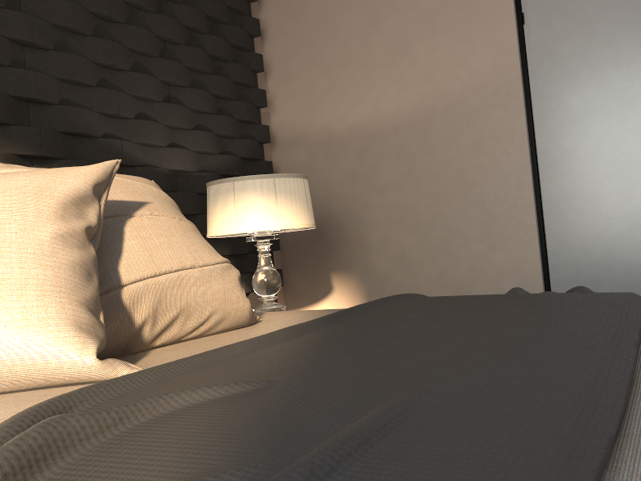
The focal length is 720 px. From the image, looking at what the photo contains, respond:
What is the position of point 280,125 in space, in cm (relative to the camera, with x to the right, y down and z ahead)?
(-23, -66, 416)

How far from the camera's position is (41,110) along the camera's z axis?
8.65 ft

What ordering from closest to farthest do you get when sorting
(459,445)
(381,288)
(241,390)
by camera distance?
1. (459,445)
2. (241,390)
3. (381,288)

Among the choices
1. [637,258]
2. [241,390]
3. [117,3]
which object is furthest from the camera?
[637,258]

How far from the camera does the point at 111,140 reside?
114 inches

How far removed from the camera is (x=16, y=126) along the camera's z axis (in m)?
2.51

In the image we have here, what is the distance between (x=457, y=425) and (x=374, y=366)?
279 millimetres

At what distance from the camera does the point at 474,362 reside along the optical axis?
0.89 metres

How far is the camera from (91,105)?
9.32 ft

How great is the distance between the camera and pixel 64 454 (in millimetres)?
675

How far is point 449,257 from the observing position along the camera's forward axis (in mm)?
3731

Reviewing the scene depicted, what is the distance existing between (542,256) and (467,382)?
115 inches

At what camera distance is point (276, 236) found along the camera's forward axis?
308cm

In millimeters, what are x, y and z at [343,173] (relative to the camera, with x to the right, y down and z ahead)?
(131, -371, 3993)

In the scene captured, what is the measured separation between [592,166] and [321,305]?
1648 mm

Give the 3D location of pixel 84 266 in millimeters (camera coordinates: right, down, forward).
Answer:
(-378, 41, 1198)

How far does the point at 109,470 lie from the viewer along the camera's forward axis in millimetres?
637

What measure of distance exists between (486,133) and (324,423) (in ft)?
10.3

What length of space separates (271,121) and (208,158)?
0.78 meters

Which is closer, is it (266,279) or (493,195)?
(266,279)

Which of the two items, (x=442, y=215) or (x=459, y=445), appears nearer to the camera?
(x=459, y=445)

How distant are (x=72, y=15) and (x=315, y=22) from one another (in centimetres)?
162
